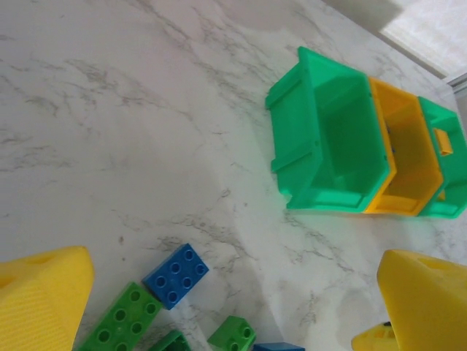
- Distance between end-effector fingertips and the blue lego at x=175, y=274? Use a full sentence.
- Measured from the fingertips, the blue lego at x=175, y=274 is 16.2 cm away.
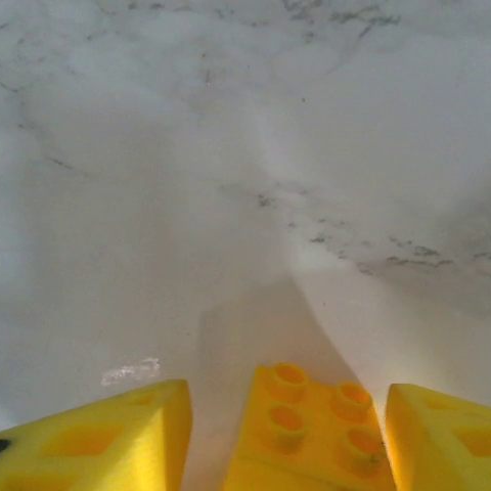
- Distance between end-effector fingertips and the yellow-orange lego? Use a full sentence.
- Measured from the fingertips, the yellow-orange lego is 1.0 cm away.
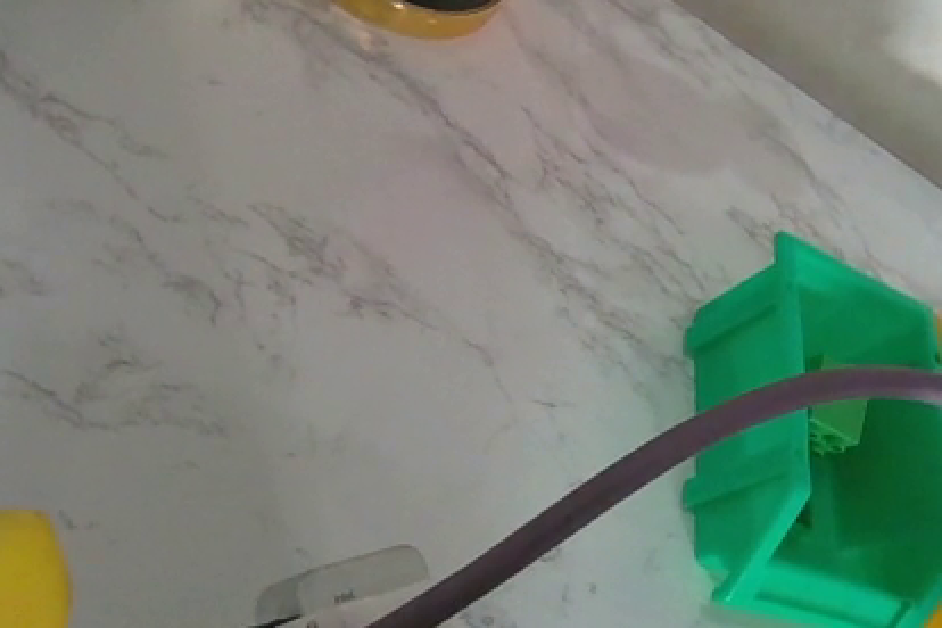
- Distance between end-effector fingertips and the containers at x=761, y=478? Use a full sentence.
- Measured from the fingertips, the containers at x=761, y=478 is 33.4 cm away.
